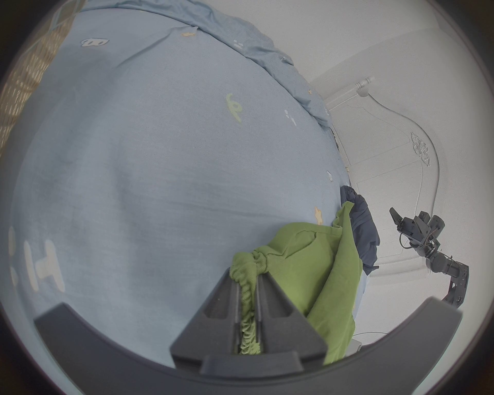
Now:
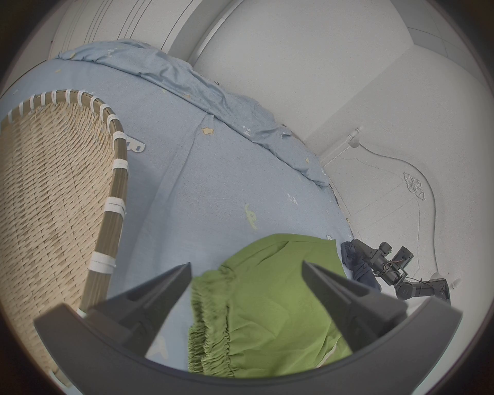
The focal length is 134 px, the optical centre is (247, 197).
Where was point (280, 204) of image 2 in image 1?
[275, 114]
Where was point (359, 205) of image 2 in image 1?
[360, 155]
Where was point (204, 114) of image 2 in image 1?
[186, 25]
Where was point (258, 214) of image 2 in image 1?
[244, 109]
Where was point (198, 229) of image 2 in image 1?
[149, 97]
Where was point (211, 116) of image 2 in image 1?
[195, 27]
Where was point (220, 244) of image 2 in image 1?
[179, 119]
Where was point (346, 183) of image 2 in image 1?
[349, 131]
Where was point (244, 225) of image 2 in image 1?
[222, 111]
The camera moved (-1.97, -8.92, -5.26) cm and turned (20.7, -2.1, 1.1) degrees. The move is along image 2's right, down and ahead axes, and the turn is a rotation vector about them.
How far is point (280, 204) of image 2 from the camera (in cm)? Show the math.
Match in image 1: (275, 114)
Lens distortion: too large to triangulate
Estimated depth: about 32.7 cm
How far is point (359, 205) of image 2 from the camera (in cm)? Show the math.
Match in image 1: (360, 155)
Lens distortion: too large to triangulate
Estimated depth: about 80.4 cm
